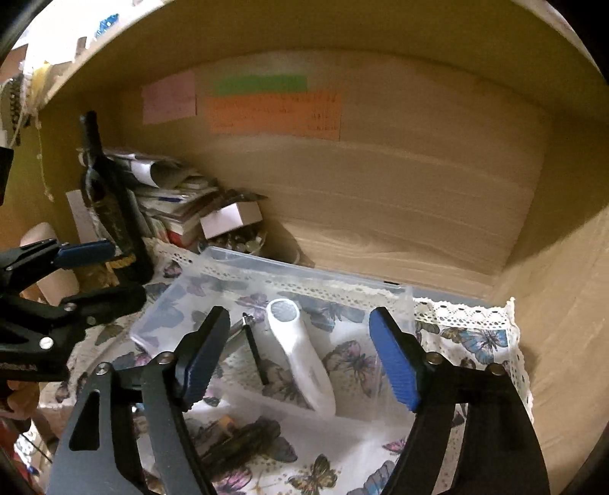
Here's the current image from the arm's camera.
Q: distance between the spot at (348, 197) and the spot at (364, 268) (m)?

About 0.124 m.

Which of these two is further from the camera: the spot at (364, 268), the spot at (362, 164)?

The spot at (364, 268) is farther.

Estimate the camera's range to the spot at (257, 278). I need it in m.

Around 0.331 m.

